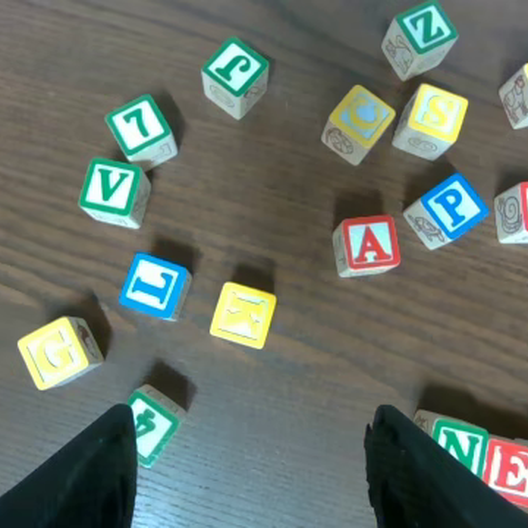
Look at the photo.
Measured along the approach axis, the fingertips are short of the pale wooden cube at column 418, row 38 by 24.7 cm.
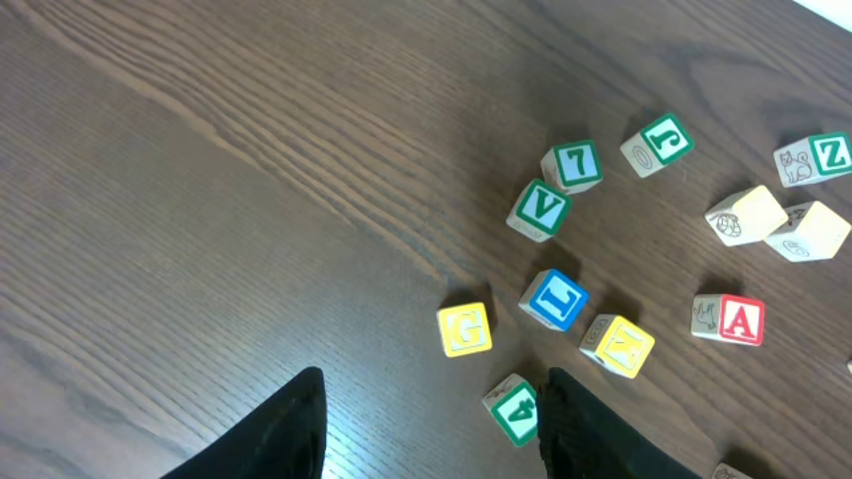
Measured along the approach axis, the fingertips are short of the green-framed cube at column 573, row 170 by 21.4 cm.
